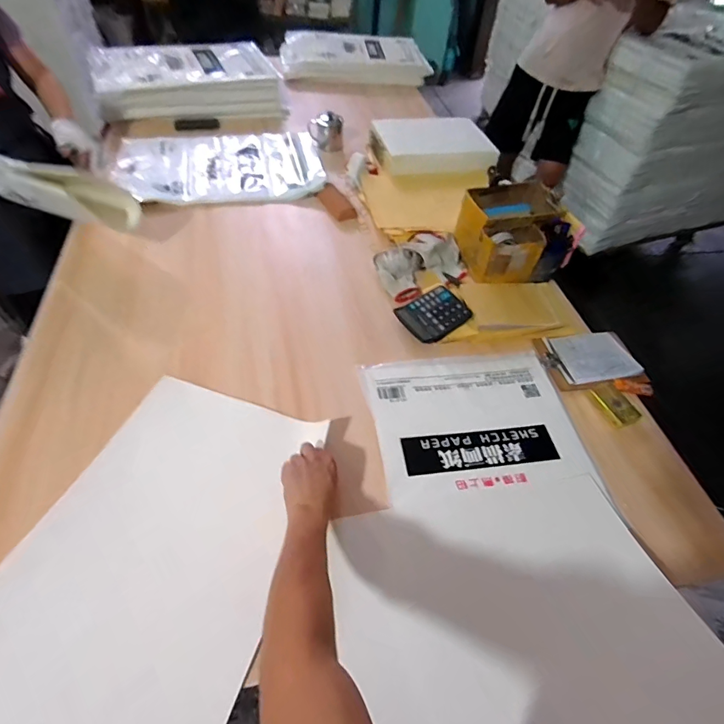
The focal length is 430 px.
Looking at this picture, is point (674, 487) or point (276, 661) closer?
point (276, 661)

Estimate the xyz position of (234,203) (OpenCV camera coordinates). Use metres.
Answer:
(-0.364, -0.452, 1.220)

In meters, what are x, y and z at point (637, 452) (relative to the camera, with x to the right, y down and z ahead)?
(0.520, 0.171, 0.806)

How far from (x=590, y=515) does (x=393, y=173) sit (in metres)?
1.082

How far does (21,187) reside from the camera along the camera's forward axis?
0.988m

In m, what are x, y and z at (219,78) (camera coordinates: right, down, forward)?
(-0.488, -0.969, 1.457)

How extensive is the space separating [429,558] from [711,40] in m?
2.318

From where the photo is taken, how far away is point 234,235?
1.145 metres

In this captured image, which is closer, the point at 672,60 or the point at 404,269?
the point at 404,269

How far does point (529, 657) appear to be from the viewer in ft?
1.954

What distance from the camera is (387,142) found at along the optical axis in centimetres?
135.3

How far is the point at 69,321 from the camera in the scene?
2.947ft

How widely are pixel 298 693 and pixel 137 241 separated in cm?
102.9

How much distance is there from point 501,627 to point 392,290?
69.0 cm

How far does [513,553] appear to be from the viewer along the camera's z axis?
66.4cm

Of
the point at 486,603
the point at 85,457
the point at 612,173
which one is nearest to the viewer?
the point at 486,603

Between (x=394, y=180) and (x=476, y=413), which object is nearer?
(x=476, y=413)

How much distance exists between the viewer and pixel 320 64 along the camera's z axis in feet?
5.682

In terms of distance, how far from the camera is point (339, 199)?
1.237 metres

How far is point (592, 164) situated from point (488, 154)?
1.072m

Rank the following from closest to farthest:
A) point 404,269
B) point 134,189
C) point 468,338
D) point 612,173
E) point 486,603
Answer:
point 486,603 < point 468,338 < point 404,269 < point 134,189 < point 612,173

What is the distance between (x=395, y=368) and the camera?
0.869 metres

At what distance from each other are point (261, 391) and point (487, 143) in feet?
3.757
